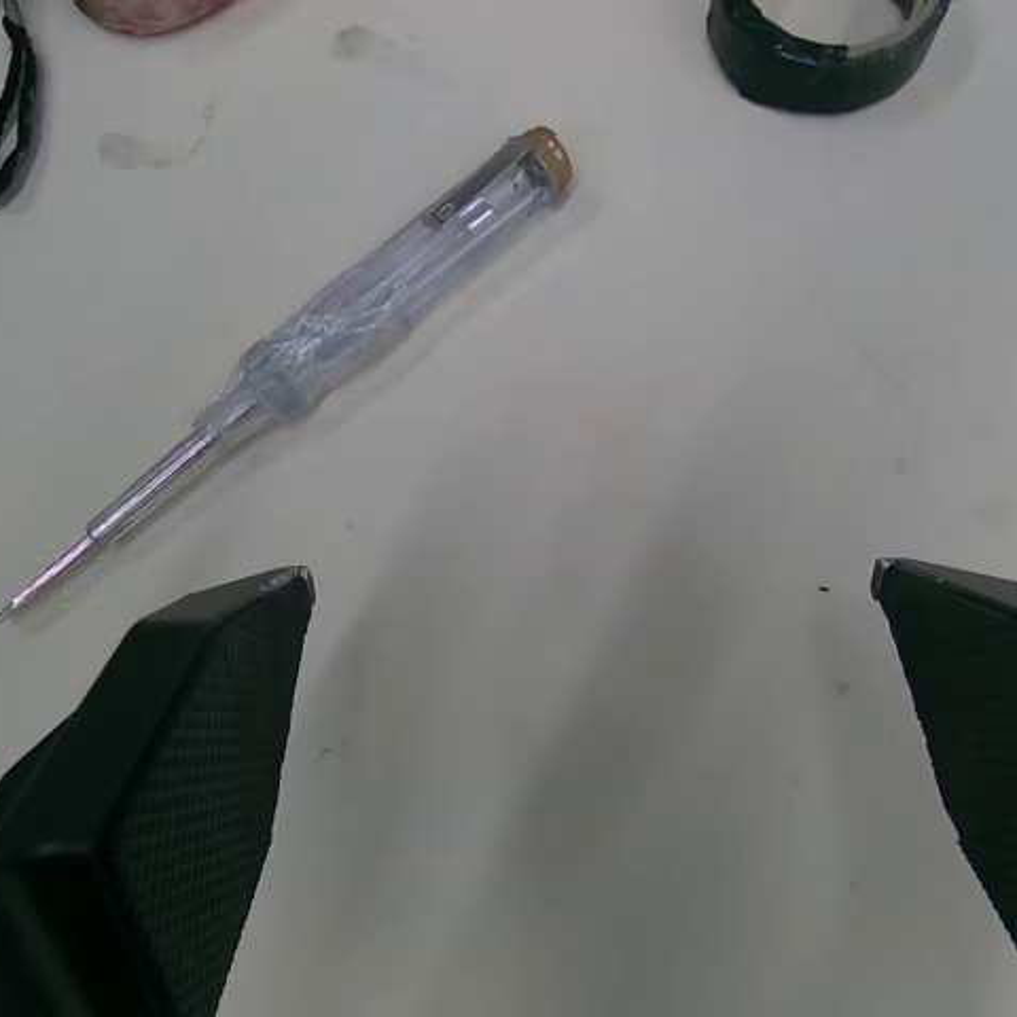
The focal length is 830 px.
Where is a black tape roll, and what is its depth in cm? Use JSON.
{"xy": [776, 68], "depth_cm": 15.6}
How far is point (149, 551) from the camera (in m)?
0.155
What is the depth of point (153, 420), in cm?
16.4
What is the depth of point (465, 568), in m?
0.146
